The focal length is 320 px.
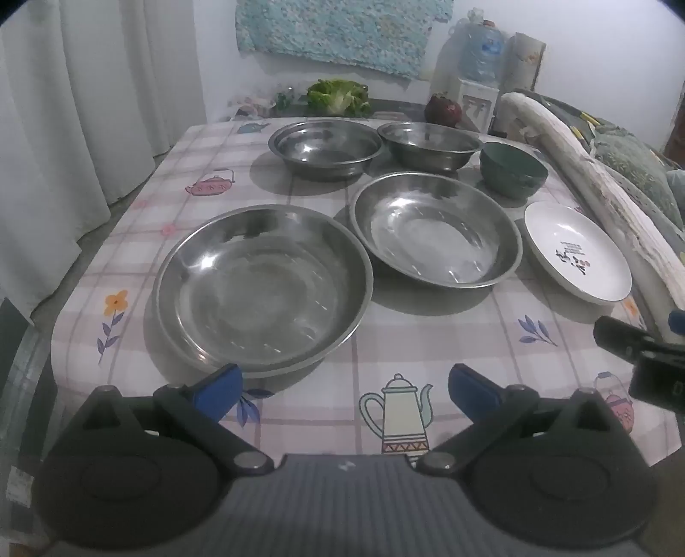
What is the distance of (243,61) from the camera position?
1.67m

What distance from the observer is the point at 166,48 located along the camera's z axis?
3.604 ft

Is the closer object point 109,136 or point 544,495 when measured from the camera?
point 544,495

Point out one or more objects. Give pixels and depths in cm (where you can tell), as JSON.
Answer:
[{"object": "green bowl", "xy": [512, 169]}, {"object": "large steel plate", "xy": [261, 287], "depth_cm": 29.1}]

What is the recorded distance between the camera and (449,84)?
1.72 metres

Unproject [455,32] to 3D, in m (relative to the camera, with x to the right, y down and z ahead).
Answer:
(0.712, -1.674, 1.454)

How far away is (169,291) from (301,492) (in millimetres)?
246

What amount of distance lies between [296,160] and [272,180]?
0.186ft

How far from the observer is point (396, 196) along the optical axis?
0.39 m

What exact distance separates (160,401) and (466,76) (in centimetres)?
216.9

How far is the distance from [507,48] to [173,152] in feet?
6.97

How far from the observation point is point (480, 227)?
0.37m

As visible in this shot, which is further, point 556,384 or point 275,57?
point 275,57

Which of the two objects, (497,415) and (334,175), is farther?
(334,175)

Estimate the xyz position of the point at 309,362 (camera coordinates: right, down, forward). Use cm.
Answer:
(-2.4, 4.9, 21.9)

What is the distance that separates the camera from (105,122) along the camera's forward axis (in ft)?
3.15

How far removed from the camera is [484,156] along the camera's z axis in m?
0.42

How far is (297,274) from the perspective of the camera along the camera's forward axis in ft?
0.99
